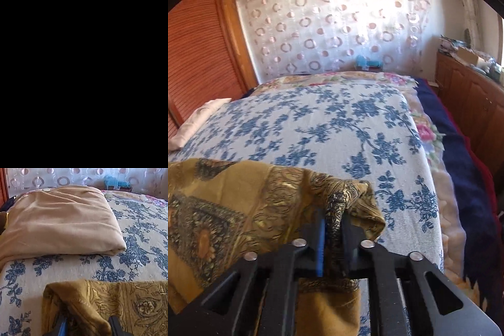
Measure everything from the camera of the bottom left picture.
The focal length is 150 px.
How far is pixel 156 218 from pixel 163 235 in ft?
0.23

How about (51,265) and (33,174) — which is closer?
(51,265)

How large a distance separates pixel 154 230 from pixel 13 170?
2065mm

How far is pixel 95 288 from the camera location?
137mm

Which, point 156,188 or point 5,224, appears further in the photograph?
point 156,188

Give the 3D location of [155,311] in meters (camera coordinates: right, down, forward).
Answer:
(0.066, 0.052, 0.122)

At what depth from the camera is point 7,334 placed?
10.9 centimetres

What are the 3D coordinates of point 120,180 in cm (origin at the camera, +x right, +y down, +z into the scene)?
(47.2, -100.1, 191.0)

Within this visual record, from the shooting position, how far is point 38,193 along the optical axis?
0.30m

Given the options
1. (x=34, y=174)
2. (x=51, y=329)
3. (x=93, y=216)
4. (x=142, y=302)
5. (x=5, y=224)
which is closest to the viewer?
(x=51, y=329)

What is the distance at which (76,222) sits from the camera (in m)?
0.20

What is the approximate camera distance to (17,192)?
187.7 centimetres

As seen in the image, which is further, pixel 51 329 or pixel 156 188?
pixel 156 188

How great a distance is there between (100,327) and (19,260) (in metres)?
0.13

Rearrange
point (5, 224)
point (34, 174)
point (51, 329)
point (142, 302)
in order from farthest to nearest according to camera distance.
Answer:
1. point (34, 174)
2. point (5, 224)
3. point (142, 302)
4. point (51, 329)

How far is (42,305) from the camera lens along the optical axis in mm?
131

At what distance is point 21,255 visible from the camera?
0.587 ft

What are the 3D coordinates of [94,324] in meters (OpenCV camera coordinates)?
(0.007, 0.049, 0.096)

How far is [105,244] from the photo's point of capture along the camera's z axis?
0.18 meters

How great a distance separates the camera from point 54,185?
1903 millimetres

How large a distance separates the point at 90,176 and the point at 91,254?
6.451 ft

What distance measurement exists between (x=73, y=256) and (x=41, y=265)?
0.04m

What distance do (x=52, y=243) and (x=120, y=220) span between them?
0.15 metres
